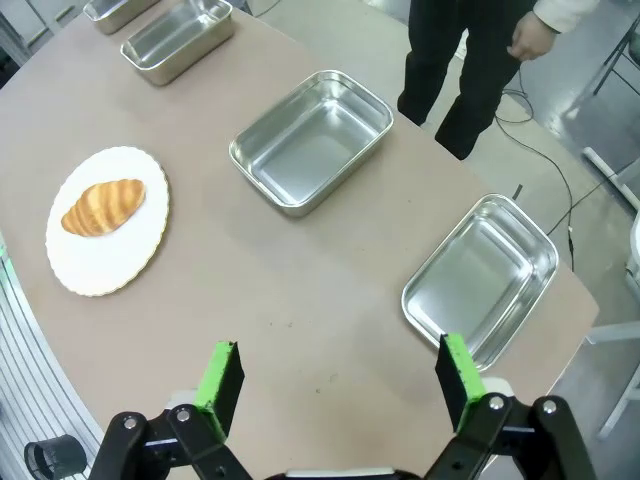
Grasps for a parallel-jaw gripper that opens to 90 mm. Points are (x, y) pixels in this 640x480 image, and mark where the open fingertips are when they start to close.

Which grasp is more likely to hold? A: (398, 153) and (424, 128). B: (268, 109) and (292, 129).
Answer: B

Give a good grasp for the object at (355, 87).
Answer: [[344, 159], [372, 175]]

